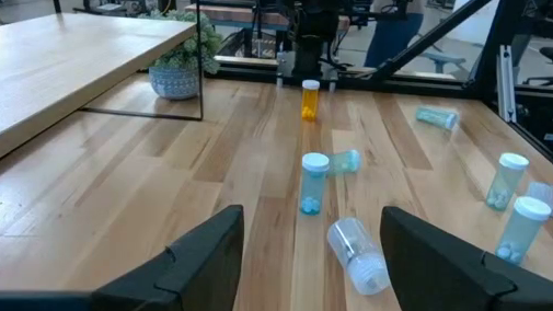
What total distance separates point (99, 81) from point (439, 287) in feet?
0.899

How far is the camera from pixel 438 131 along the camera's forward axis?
57.0 cm

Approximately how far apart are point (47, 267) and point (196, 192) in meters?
0.153

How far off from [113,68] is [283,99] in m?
0.404

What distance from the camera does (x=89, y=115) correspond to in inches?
22.05

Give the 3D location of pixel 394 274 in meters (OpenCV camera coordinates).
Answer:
(0.032, 0.032, 0.095)

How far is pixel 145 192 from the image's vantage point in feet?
1.290

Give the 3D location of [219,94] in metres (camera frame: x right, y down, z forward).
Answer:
(-0.106, -0.113, 0.669)

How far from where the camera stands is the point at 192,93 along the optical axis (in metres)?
0.632

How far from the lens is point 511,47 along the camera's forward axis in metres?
0.693

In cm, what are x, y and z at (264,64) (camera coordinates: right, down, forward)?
(-2.6, -20.3, 79.2)

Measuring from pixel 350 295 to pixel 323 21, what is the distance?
538mm

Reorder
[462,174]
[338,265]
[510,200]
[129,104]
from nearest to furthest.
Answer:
[338,265]
[510,200]
[462,174]
[129,104]

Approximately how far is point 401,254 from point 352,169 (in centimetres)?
35.6

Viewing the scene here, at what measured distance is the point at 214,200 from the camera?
385mm

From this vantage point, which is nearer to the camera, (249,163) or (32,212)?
(32,212)

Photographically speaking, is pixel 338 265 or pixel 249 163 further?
pixel 249 163

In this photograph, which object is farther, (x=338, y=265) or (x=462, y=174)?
(x=462, y=174)

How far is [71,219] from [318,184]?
24.3 cm

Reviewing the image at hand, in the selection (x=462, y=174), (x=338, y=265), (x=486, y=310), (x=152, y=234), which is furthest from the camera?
(x=462, y=174)

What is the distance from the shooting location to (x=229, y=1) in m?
1.868

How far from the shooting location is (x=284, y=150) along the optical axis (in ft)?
1.607

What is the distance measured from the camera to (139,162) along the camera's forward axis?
0.446 m
